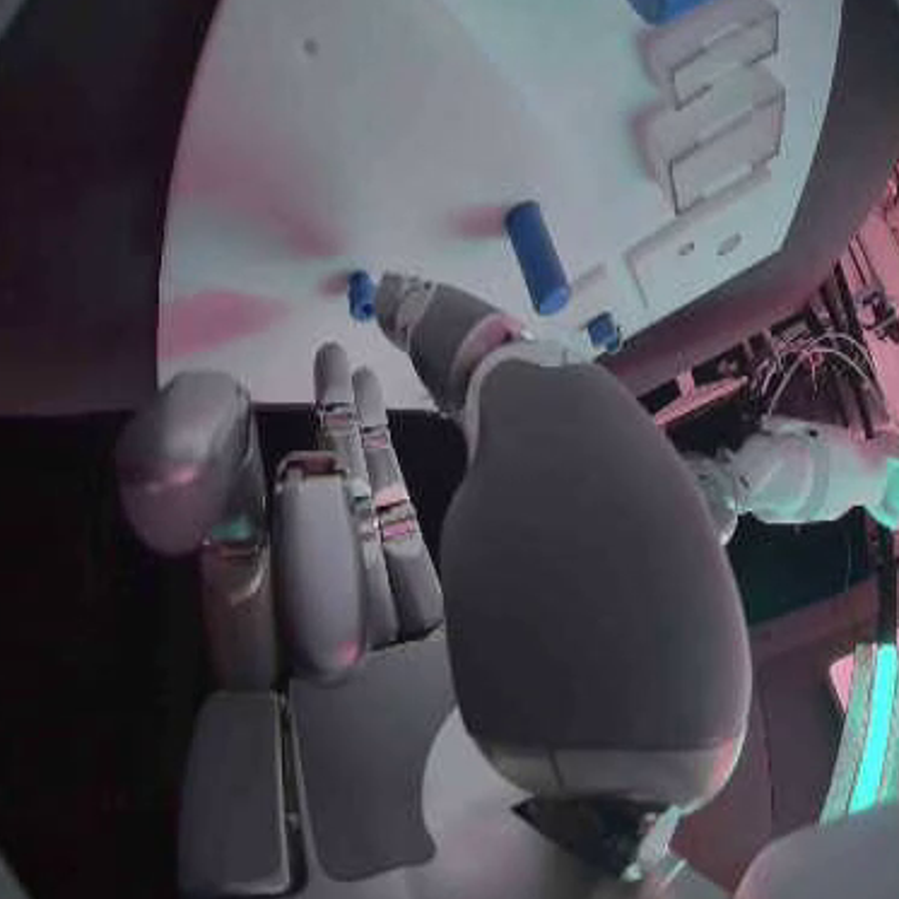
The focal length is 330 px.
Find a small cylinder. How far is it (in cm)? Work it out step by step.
Pixel: (548, 290)
Edge pixels: (519, 206), (556, 309)
Size in pixels = √((556 − 519)² + (309 − 206)²) = 109 px
Actual size ≈ 4.1 cm
Distance = focal length × actual size / size in pixels = 330 × 4.1 / 109 = 12.4 cm
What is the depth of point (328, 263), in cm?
12.9
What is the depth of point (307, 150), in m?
0.082
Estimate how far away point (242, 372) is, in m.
0.171
